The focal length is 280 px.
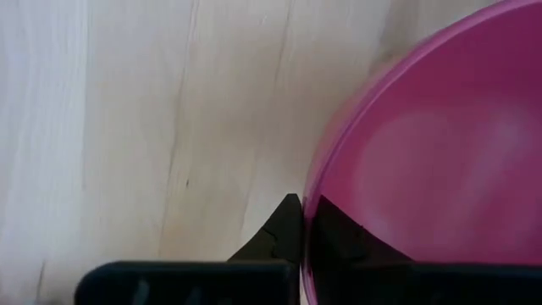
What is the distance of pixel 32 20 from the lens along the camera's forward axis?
0.131 metres

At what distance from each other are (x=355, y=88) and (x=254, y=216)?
0.326 ft

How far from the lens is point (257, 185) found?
17.0 cm

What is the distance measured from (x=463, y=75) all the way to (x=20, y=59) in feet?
0.682

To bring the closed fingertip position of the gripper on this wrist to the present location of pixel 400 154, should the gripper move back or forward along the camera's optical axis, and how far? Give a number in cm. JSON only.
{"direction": "forward", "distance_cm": 2.1}

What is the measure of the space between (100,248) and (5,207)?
5.7 centimetres

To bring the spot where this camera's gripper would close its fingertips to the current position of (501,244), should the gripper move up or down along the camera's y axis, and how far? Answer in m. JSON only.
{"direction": "down", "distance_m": 0.027}

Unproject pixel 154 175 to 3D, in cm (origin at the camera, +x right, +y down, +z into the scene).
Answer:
(-7.0, 1.2, 16.2)

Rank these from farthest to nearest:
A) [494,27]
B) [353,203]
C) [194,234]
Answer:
[194,234] > [353,203] > [494,27]

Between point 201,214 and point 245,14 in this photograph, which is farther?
point 201,214

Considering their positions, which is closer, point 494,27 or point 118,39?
point 494,27

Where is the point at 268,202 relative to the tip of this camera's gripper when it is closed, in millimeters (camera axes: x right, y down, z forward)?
(-14, 11, 65)

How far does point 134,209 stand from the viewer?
0.167 metres

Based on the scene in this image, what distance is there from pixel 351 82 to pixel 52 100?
6.36 inches

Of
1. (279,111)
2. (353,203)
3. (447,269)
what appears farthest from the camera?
(279,111)

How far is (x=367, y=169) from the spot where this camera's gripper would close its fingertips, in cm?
4.2

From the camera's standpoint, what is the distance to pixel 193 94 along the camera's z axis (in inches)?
5.87

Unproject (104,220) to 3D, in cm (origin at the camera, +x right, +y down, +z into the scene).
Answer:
(-10.5, 4.1, 16.8)

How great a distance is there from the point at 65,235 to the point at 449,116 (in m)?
0.226

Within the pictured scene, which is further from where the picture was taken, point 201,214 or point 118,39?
point 201,214

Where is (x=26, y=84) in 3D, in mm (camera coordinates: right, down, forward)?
(-128, -37, 140)

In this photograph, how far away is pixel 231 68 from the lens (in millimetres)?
146

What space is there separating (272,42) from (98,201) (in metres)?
0.138

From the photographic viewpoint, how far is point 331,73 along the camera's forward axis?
0.152m

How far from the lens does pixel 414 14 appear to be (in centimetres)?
14.6

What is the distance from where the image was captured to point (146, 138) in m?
0.154

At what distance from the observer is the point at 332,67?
0.151 meters
